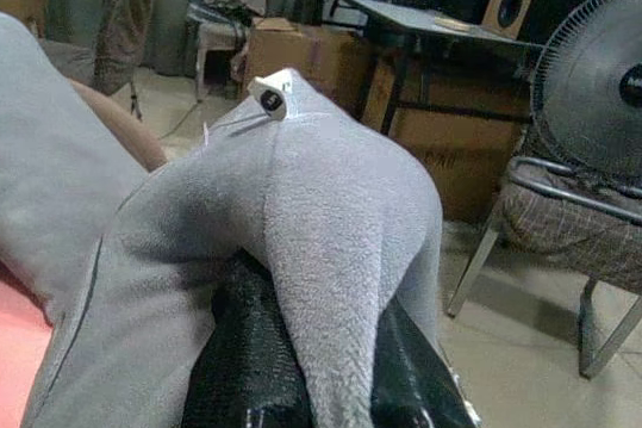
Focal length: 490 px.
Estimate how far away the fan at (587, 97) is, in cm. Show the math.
Real span ≈ 43.6 cm
Edges: (587, 0), (587, 175)
Span in the image = 175 − 0 = 175 px
Distance = focal length × real span ÷ span in the image = 490 × 43.6 ÷ 175 = 122.1 cm
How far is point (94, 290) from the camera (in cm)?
12.9
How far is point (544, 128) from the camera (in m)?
1.248
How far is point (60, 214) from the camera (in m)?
0.505
